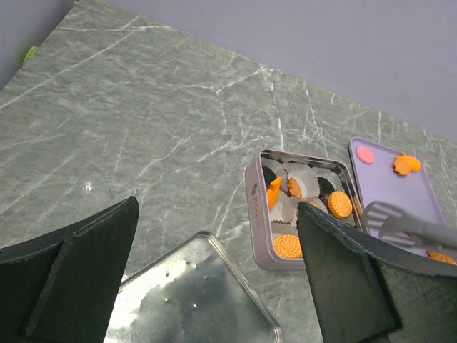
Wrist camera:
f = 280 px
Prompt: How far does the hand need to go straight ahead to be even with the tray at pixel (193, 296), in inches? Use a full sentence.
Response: Ignoring sideways offset, the tray at pixel (193, 296) is ahead of the fingertips along the approach axis by 1 in.

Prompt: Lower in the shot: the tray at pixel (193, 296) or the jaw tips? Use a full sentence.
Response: The tray at pixel (193, 296) is lower in the shot.

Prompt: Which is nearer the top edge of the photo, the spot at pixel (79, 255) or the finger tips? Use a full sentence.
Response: The finger tips are closer to the top edge than the spot at pixel (79, 255).

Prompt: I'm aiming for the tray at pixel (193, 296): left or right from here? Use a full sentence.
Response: Relative to my fingers, the tray at pixel (193, 296) is on my left.

